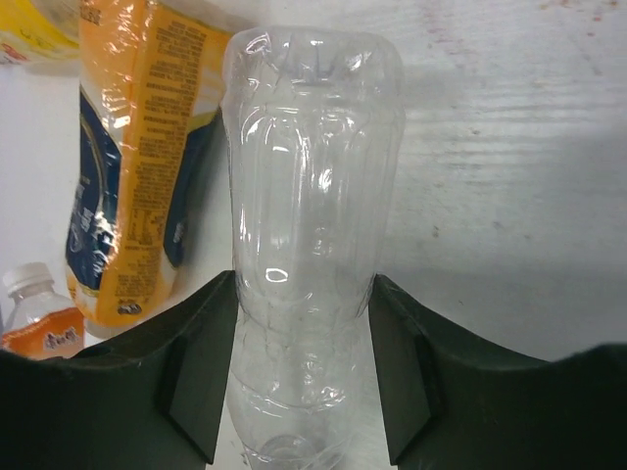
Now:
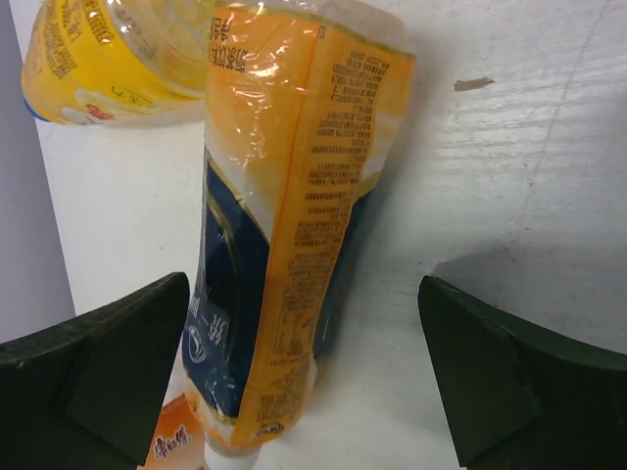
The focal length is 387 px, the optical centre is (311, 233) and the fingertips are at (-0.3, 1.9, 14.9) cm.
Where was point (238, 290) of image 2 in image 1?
[101, 187]
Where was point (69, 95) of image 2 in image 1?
out of view
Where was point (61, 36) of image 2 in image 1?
out of view
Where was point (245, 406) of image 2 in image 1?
[105, 281]
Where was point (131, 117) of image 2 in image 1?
[41, 60]
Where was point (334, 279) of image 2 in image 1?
[178, 191]
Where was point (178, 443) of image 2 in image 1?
[67, 340]
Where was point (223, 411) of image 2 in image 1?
[90, 286]
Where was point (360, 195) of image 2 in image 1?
[194, 127]
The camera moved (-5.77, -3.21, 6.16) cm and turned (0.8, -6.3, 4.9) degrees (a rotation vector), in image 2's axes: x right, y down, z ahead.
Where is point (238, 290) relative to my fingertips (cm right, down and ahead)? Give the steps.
In image 1: (101, 187)
Lens distortion: small
Corrected for the turn = (101, 187) rotated by (-0.8, 6.3, -4.9) degrees = (151, 210)
Disparity in x = 151 − 238 = -87 px
Pixels from centre = 151 − 311 = -160 px
Depth = (focal length × move right − pixels from centre × move ahead) / disparity = (387 × (-5.77) − (-160) × 6.16) / (-87) = (-2232.99 − (-985.6)) / (-87) = -1247.39 / (-87) = 14.3 cm
Right of the camera = (x − centre x) × depth / focal length = (238 − 311) × 14.3 / 387 = -2.7 cm
Down from the camera = (y − centre y) × depth / focal length = (290 − 233) × 14.3 / 387 = 2.1 cm
From the fingertips = (right, down, depth) − fingertips = (-2.7, 2.1, 14.3) − (-0.3, 1.9, 14.9) = (-2.4, 0.2, -0.6) cm
Between the fingers? maybe
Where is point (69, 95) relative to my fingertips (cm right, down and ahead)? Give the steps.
In image 1: out of view, so can't triangulate
Depth ≈ 18.6 cm
Right of the camera ≈ -11.8 cm
Down from the camera ≈ -6.7 cm
From the fingertips = (right, down, depth) − fingertips = (-11.8, -6.7, 18.6) − (-0.3, 1.9, 14.9) = (-11.5, -8.6, 3.7) cm
Between the fingers? no
